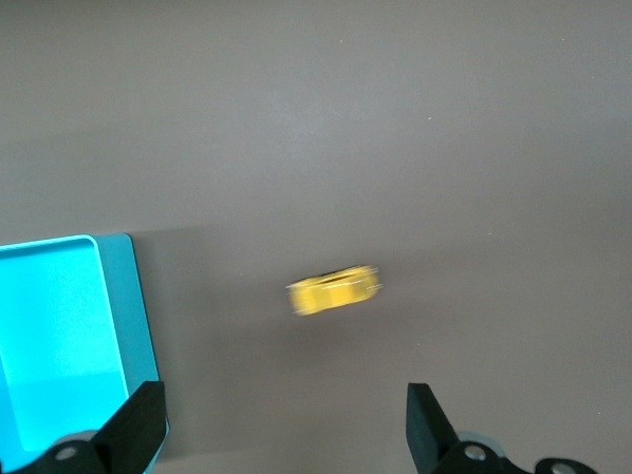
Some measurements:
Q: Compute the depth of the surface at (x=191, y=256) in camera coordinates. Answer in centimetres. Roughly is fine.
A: 56 centimetres
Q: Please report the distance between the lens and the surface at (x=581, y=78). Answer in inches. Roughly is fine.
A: 21 inches
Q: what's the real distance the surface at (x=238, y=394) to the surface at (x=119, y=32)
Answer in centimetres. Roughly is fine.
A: 52 centimetres
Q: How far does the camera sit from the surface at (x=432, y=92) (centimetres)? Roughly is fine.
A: 53 centimetres
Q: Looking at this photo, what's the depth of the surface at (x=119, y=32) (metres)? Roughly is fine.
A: 0.52 metres
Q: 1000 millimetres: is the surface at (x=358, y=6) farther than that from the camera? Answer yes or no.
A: no
